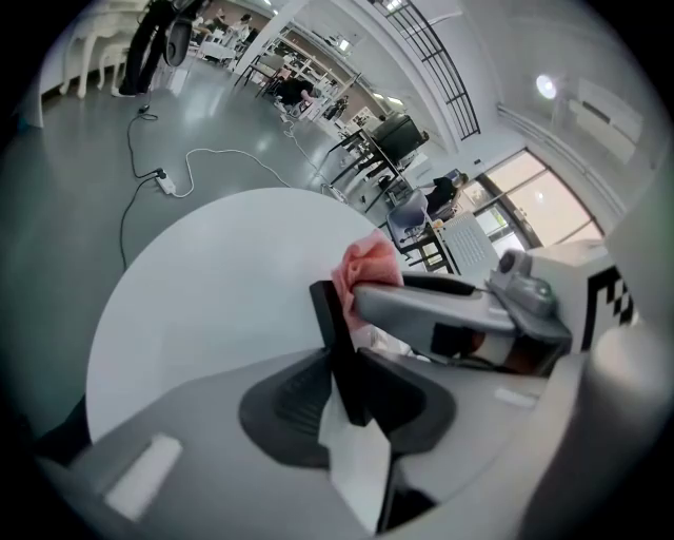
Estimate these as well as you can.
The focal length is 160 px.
what depth is the spot at pixel (x=419, y=134) at
Give it in cm. Answer in a sentence. Along the camera's viewing axis, the spot at pixel (x=419, y=134) is 136cm out.
Give the depth of the spot at pixel (x=432, y=227) relative to the camera. Give it in cm. Answer in a sentence. The picture puts the spot at pixel (x=432, y=227) at a depth of 100cm.
Checking: how far is the spot at pixel (x=404, y=210) from my camera right now? Give it in cm. Use a full sentence. The distance from the camera to the spot at pixel (x=404, y=210) comes out to 139cm.
So how far away from us is the spot at pixel (x=337, y=181) in this picture? Give it in cm. Use a full sentence. The distance from the camera to the spot at pixel (x=337, y=181) comes out to 205cm.
camera-to-spot at pixel (x=387, y=150) minus camera-to-spot at pixel (x=430, y=302)? Give it in cm. Answer in a sentence. Compared with the spot at pixel (x=430, y=302), the spot at pixel (x=387, y=150) is farther from the lens by 148cm.
